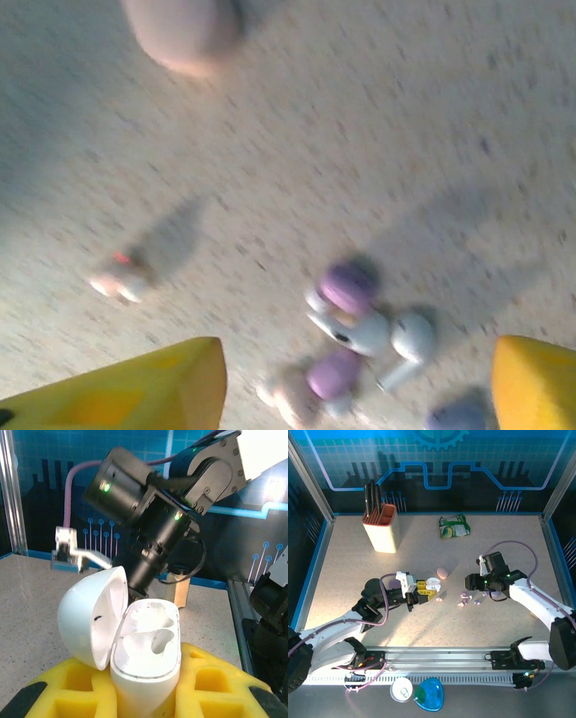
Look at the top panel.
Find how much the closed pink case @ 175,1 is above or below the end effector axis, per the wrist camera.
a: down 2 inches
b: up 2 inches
b
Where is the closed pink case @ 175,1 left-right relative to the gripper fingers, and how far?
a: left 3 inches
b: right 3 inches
a
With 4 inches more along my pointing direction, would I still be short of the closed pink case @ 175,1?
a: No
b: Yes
b
